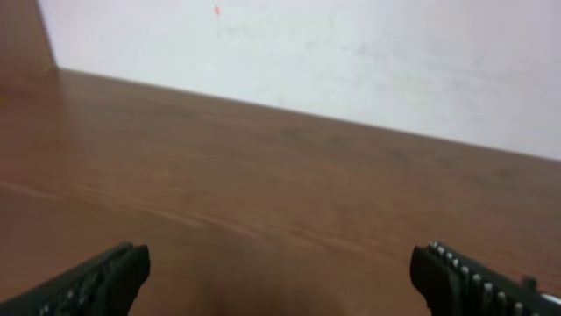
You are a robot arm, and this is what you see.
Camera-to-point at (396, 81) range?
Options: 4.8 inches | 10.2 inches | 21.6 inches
21.6 inches
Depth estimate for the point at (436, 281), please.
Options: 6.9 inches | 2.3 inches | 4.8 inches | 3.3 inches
3.3 inches
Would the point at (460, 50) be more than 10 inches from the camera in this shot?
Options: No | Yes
Yes
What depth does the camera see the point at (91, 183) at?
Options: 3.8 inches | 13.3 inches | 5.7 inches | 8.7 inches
13.3 inches
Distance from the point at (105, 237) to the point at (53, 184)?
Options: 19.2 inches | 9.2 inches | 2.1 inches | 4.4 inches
4.4 inches
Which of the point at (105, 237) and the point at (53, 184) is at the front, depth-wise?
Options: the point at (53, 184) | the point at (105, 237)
the point at (105, 237)
